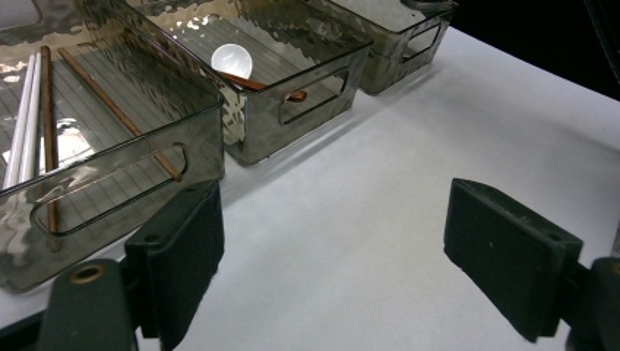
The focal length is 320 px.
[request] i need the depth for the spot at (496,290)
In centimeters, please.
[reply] about 7.9 cm
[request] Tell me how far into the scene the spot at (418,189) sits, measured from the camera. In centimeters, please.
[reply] about 28.5 cm
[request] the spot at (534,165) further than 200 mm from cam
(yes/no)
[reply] yes
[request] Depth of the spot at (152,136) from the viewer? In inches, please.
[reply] about 7.0 in
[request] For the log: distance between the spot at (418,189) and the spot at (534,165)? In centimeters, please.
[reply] about 14.9 cm
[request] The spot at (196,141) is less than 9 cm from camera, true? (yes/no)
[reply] no
